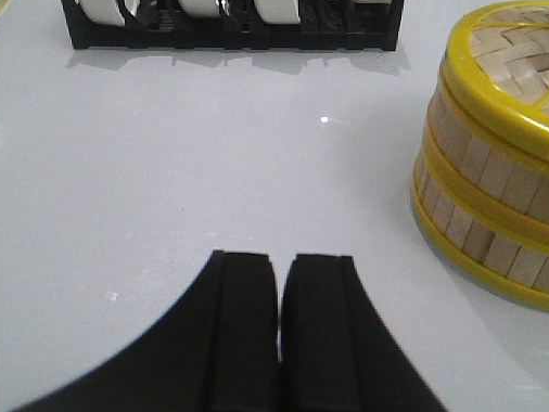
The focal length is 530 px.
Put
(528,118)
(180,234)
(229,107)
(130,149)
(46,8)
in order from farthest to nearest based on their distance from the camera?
(46,8), (229,107), (130,149), (180,234), (528,118)

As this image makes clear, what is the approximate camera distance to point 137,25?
0.64 m

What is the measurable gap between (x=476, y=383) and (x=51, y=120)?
1.507 ft

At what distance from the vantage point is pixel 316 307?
0.306 ft

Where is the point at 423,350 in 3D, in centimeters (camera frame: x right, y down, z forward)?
(10.2, 9.9, 37.2)

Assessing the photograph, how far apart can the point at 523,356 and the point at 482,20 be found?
252 millimetres

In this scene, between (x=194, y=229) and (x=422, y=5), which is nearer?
(x=194, y=229)

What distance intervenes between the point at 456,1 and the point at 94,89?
528 millimetres

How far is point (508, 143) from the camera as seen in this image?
334mm

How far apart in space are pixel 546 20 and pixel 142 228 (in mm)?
356

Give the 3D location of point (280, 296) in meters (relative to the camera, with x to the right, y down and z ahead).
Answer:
(0.004, 0.066, 0.396)

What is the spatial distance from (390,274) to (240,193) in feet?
0.49

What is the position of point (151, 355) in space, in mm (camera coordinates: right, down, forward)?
(-17, 21, 77)

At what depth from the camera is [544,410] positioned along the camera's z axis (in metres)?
0.34

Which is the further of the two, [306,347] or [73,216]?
[73,216]

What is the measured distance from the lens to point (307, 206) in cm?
46.8

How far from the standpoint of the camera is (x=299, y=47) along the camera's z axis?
0.66 meters

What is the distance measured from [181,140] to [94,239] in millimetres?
141

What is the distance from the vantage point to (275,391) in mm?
76

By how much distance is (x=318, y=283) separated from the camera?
0.331 ft

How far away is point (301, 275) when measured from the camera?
10.4cm

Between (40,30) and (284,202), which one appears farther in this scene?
(40,30)

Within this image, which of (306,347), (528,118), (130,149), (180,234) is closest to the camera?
(306,347)
